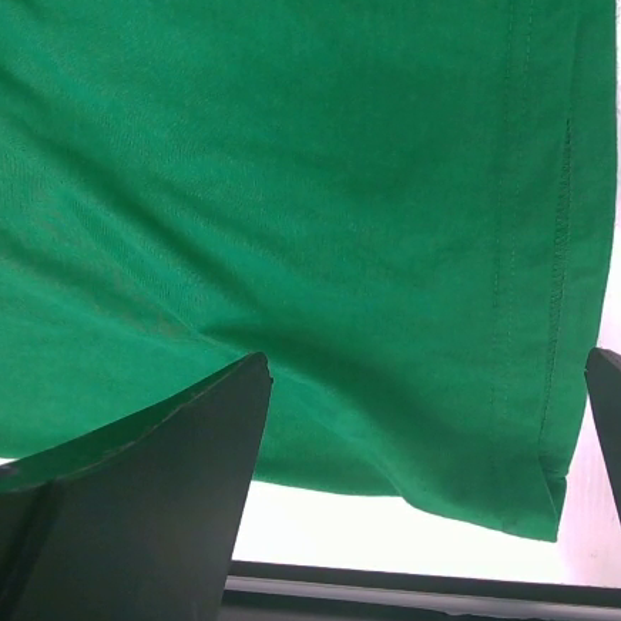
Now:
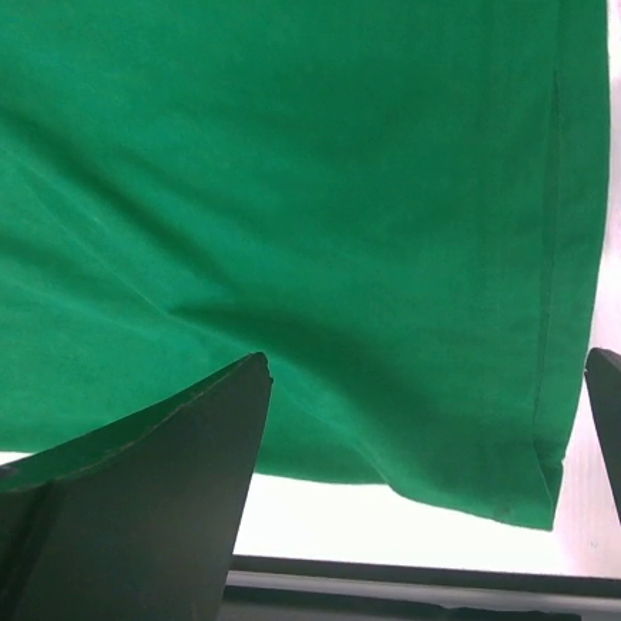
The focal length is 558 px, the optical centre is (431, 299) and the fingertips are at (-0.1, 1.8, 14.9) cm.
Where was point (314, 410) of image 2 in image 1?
[333, 426]
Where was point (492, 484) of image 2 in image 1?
[500, 498]
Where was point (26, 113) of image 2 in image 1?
[77, 148]
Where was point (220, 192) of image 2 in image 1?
[252, 222]
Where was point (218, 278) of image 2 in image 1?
[248, 300]
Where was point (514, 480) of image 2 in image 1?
[521, 494]
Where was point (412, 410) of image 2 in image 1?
[426, 428]
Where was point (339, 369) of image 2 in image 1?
[359, 388]
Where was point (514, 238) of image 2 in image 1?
[527, 271]
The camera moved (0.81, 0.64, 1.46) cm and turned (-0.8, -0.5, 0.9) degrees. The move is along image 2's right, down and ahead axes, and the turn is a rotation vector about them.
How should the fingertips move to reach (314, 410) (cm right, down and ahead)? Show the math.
Same point in image 1: (333, 426)
Lens distortion: small
Corrected for the turn = (333, 426) rotated by (0.8, 0.5, -0.9) degrees = (340, 419)
Disparity in x = 340 - 314 = 26 px
Pixels from centre = 340 - 431 = -91 px
Depth = (focal length * move right - pixels from centre * move ahead) / disparity = (558 * 0.81 - (-91) * 1.46) / 26 = (451.98 - (-132.86)) / 26 = 584.84 / 26 = 22.5 cm
Right of the camera = (x - centre x) * depth / focal length = (314 - 431) * 22.5 / 558 = -4.7 cm
Down from the camera = (y - centre y) * depth / focal length = (410 - 299) * 22.5 / 558 = 4.5 cm
From the fingertips = (right, down, depth) - fingertips = (-4.7, 4.5, 22.5) - (-0.1, 1.8, 14.9) = (-4.6, 2.7, 7.6) cm
Would the fingertips close on that exact spot? no
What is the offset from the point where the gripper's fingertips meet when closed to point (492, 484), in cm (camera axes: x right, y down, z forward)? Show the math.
Same point in image 1: (500, 498)
Lens distortion: small
Corrected for the turn = (500, 498) rotated by (0.8, 0.5, -0.9) degrees = (508, 488)
Disparity in x = 508 - 492 = 16 px
Pixels from centre = 508 - 431 = 77 px
Depth = (focal length * move right - pixels from centre * move ahead) / disparity = (558 * 0.81 - 77 * 1.46) / 16 = (451.98 - 112.42) / 16 = 339.56 / 16 = 21.2 cm
Right of the camera = (x - centre x) * depth / focal length = (492 - 431) * 21.2 / 558 = 2.3 cm
Down from the camera = (y - centre y) * depth / focal length = (484 - 299) * 21.2 / 558 = 7.0 cm
From the fingertips = (right, down, depth) - fingertips = (2.3, 7.0, 21.2) - (-0.1, 1.8, 14.9) = (2.4, 5.2, 6.3) cm
Would the fingertips close on that exact spot? no
